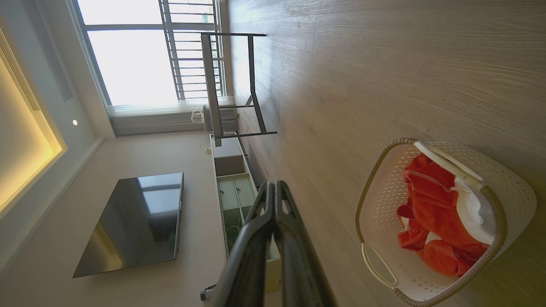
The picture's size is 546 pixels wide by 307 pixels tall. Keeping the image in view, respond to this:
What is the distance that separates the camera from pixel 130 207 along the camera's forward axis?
2.02 m

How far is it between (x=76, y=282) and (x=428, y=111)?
7.656 feet

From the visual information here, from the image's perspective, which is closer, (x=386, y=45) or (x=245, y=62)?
(x=386, y=45)

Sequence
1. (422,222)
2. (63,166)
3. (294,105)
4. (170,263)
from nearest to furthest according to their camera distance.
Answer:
(422,222) < (294,105) < (170,263) < (63,166)

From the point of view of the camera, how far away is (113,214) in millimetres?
1929

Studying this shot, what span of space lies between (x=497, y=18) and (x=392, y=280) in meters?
0.53

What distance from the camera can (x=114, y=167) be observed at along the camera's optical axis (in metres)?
2.70

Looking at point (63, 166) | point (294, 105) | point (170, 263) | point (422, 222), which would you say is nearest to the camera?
point (422, 222)

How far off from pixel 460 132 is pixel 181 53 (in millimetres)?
3692

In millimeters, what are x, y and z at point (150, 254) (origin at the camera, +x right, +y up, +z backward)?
(-958, -804, -1626)

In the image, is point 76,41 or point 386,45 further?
point 76,41

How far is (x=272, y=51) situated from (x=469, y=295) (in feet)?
4.99

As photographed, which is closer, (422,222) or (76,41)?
(422,222)

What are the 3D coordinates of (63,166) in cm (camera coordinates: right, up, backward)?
(-259.8, -17.2, -251.7)

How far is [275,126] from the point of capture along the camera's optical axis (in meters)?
1.62

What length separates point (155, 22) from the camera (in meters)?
2.96

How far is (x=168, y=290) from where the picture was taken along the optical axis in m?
1.50

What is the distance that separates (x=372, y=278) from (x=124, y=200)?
2.31 m

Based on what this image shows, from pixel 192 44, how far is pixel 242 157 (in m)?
2.14

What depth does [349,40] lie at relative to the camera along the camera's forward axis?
27.64 inches

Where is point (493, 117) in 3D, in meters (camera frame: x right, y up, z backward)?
(0.388, 0.061, -0.354)

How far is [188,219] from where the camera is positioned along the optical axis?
2.06 m

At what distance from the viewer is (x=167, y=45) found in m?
3.14
